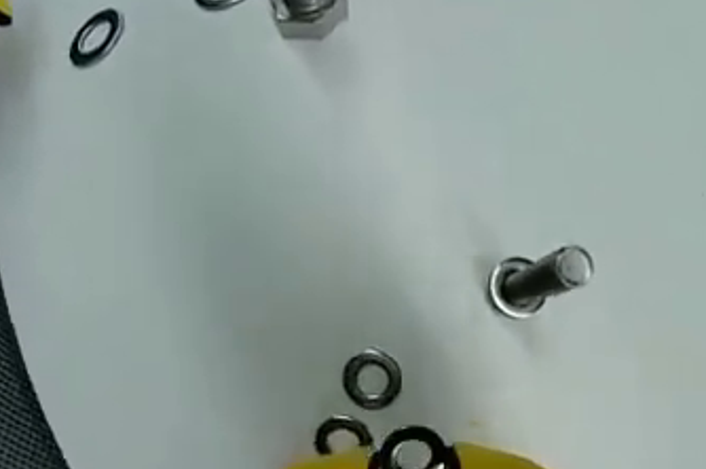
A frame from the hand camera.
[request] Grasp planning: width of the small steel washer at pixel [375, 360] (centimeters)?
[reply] 1.9 centimeters.
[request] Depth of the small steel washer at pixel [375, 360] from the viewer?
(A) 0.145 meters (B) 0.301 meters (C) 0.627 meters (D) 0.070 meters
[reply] (A)
